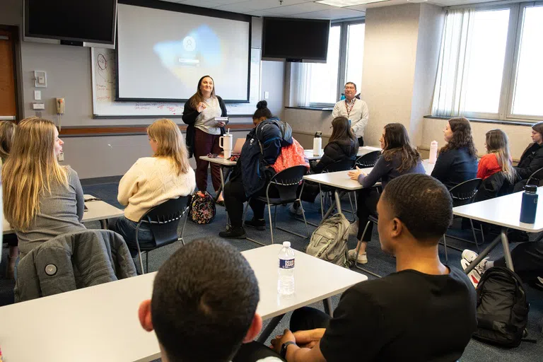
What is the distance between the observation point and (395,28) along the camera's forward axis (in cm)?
661

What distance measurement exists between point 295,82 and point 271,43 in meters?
1.31

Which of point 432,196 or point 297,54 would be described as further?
point 297,54

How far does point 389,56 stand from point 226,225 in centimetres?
367

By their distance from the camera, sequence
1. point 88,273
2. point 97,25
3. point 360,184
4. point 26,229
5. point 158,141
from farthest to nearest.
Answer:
point 97,25 > point 360,184 > point 158,141 > point 26,229 > point 88,273

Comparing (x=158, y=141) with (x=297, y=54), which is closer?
(x=158, y=141)

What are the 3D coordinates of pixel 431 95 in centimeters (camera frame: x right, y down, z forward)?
(229, -123, 677)

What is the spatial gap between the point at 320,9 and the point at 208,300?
699cm

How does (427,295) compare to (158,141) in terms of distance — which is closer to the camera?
(427,295)

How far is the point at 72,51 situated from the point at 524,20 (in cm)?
578

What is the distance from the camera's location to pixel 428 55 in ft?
21.5

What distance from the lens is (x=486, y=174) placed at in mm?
4332

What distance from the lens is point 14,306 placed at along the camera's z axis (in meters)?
1.46

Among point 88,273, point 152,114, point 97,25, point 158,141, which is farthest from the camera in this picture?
point 152,114

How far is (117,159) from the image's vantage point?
22.5 feet

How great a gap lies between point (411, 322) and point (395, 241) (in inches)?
10.0

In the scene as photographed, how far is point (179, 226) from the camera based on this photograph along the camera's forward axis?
4773 millimetres

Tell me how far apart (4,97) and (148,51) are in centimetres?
197

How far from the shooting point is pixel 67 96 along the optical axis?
20.4ft

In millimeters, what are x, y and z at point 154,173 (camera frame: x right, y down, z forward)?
(-710, -45, 2869)

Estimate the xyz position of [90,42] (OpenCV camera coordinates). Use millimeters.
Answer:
(-2267, -1728, 5914)

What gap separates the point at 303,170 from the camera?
4.30 m

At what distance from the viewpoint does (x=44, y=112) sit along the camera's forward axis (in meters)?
6.09
